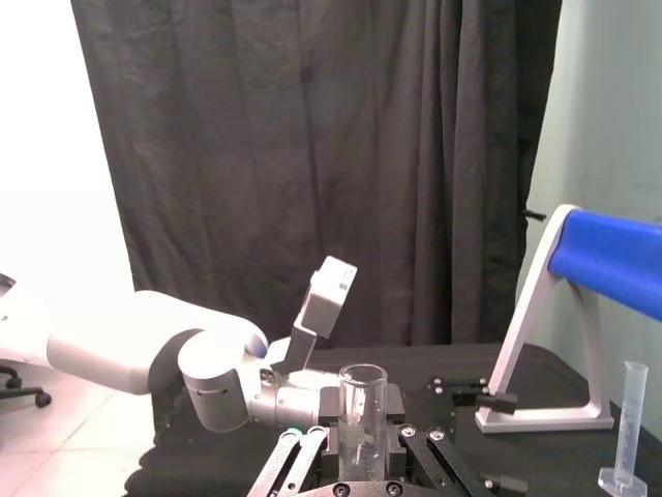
How far apart, point to point, are the spot at pixel (x=178, y=83) and the spot at pixel (x=396, y=255) in inches? Leave out the unit.
31.5
which of the spot at pixel (x=178, y=83) and the spot at pixel (x=250, y=332) does the camera see from farther away
spot at pixel (x=178, y=83)
In terms of depth, which comes first from the camera: the spot at pixel (x=314, y=262) or the spot at pixel (x=14, y=225)?
spot at pixel (x=314, y=262)
